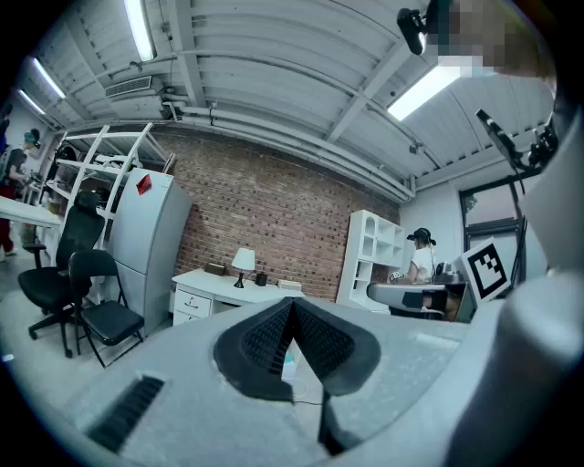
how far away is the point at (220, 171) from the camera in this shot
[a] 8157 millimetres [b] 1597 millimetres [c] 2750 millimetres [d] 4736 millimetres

b

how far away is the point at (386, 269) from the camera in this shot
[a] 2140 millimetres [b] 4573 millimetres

a

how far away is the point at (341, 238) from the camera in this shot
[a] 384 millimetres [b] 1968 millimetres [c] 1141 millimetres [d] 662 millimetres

b

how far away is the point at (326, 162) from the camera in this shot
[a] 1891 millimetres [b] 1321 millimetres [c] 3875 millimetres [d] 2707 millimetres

a

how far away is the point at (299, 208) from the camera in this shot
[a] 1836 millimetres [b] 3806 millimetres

a

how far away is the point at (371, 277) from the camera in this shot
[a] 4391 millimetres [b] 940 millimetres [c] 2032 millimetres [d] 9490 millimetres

c

